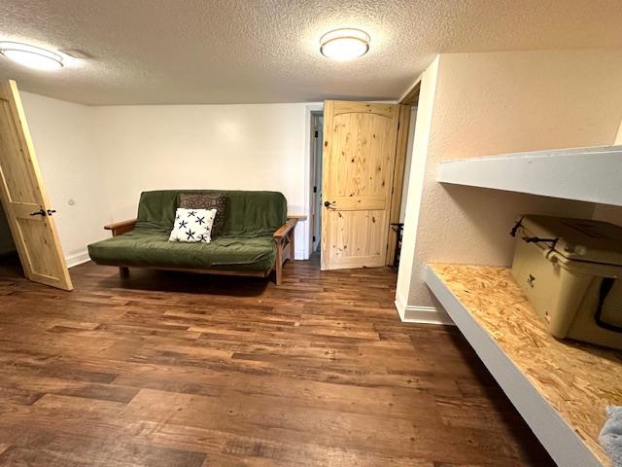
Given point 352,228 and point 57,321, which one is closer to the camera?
point 57,321

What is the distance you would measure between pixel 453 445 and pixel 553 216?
154cm

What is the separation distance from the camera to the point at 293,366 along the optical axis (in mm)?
1542

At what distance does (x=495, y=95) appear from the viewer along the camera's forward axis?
1606mm

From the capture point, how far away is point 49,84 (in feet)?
7.75

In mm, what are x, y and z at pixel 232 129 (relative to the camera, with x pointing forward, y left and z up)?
(3154, 1021, 1351)

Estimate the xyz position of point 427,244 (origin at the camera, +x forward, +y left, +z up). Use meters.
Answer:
(1.89, -0.91, -0.09)

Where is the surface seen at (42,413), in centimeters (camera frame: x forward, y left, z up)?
(122, 136, -91)

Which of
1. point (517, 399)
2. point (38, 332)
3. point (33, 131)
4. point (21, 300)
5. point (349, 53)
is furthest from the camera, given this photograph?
point (33, 131)

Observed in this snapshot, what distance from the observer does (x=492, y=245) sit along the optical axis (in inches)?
72.4

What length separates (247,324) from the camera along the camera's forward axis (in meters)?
1.96

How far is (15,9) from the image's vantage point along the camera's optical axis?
1.20m

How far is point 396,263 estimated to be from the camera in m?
3.17

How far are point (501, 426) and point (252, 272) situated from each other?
1958 millimetres

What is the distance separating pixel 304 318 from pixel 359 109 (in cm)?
223

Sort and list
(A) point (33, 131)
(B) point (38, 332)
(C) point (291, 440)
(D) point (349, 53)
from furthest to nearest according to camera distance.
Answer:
(A) point (33, 131) → (B) point (38, 332) → (D) point (349, 53) → (C) point (291, 440)

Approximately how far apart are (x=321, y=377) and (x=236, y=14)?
205 centimetres

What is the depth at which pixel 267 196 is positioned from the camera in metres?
3.03

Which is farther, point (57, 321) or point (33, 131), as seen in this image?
point (33, 131)

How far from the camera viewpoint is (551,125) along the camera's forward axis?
1599 millimetres

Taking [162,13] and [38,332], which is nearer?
[162,13]

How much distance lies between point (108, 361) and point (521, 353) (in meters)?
2.25

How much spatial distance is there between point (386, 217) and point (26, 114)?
4150 millimetres
